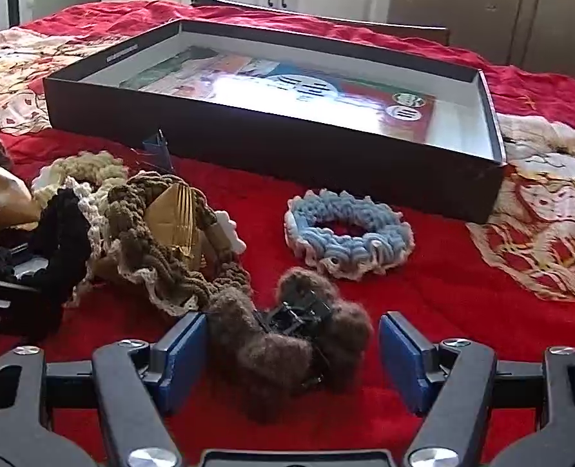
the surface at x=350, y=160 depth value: 270 mm
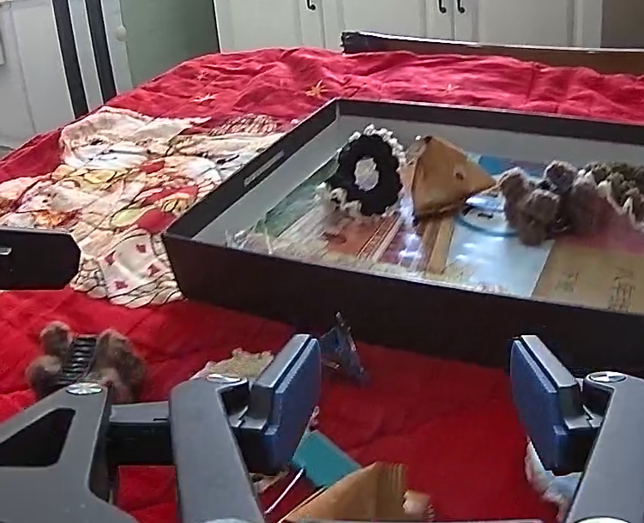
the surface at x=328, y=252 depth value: 368 mm
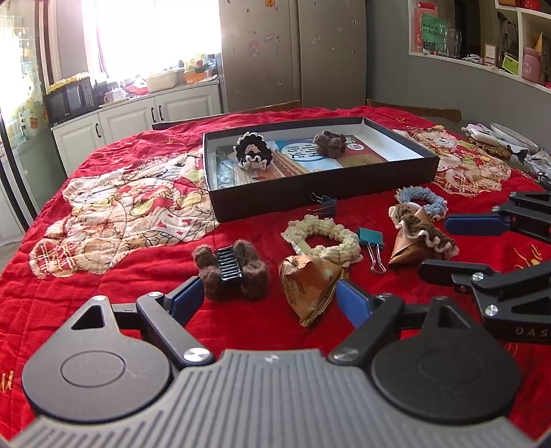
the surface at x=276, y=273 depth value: 209 mm
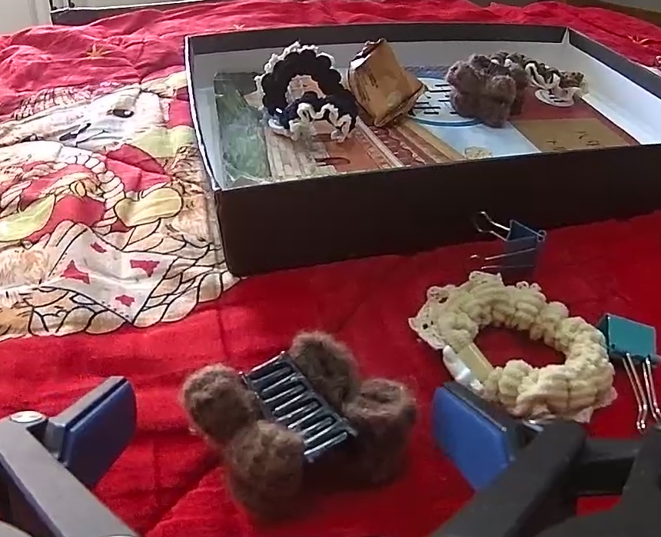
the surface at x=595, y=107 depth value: 370 mm
